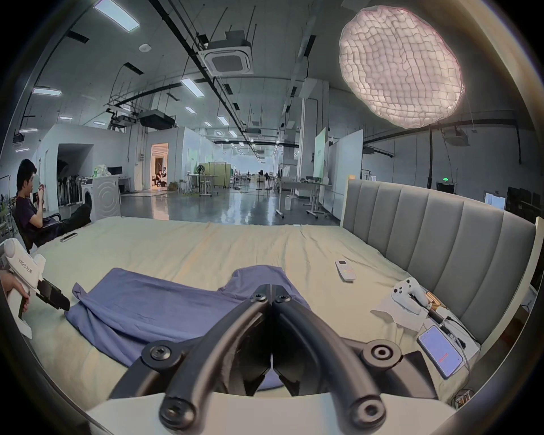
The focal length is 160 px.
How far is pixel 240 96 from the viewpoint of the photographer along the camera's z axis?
229.52 inches

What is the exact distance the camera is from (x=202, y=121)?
636.7 cm

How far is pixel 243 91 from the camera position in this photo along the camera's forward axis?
5.49 meters

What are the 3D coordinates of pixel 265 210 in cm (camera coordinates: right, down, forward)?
(-14.8, -17.7, 377.8)

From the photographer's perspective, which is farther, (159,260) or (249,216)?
(249,216)

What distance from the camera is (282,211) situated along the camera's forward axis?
3746 mm

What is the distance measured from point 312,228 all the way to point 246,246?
1.664 feet

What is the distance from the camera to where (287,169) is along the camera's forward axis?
6.78 metres

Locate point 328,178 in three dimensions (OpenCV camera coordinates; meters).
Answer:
(1.433, -0.994, 3.842)

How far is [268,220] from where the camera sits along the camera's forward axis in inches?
118.48

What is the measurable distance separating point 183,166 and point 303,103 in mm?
5576

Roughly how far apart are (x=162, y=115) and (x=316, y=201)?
678.1 cm

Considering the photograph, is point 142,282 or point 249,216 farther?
point 249,216

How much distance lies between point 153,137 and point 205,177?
374.4cm

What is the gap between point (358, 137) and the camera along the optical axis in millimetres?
2302

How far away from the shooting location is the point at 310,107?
16.781 feet

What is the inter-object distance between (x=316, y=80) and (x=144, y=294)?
4.82 m

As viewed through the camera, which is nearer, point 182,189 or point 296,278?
point 296,278

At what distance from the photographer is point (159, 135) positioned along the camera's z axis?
5.55 metres

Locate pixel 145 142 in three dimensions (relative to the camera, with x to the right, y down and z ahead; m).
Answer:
(-5.924, -3.518, 5.449)

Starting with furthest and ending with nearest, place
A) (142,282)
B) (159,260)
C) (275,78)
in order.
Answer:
(275,78) > (159,260) > (142,282)

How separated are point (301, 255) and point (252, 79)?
276.64 inches

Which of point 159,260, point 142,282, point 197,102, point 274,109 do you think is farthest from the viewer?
point 274,109
